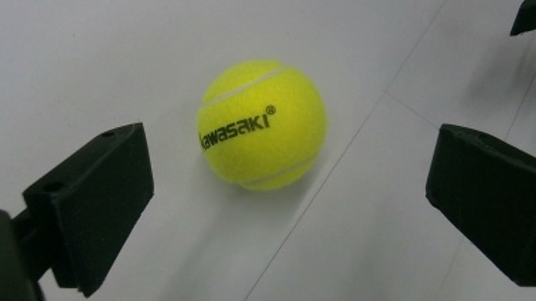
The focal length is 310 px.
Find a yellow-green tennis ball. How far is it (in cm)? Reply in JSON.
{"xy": [262, 113], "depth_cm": 13.0}
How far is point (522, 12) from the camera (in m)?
0.19
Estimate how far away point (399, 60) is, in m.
0.24
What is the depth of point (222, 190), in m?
0.18
